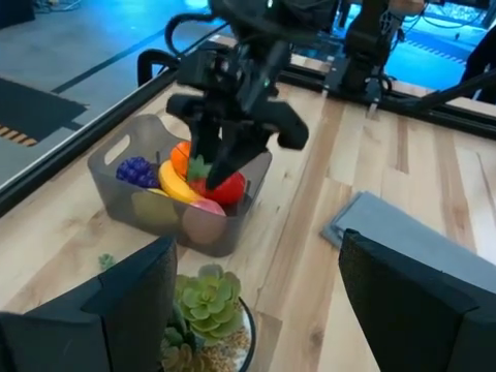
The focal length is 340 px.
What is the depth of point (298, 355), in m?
0.33
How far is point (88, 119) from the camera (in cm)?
217.2
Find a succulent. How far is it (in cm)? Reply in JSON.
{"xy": [209, 290], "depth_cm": 28.4}
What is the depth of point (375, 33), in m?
0.62
